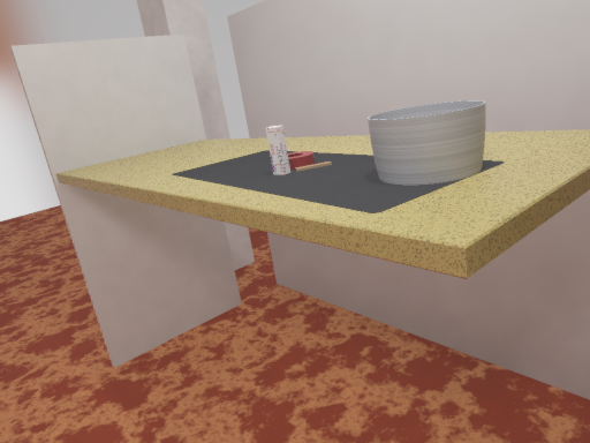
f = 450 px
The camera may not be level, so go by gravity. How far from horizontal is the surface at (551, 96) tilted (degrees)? About 90°
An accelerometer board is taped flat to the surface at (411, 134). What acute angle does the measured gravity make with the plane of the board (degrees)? About 2°
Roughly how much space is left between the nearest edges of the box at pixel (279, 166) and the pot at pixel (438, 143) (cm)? About 16.5 cm
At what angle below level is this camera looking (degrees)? About 17°
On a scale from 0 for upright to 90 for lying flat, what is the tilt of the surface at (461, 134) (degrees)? About 3°
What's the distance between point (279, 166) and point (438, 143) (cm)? About 28.9 cm
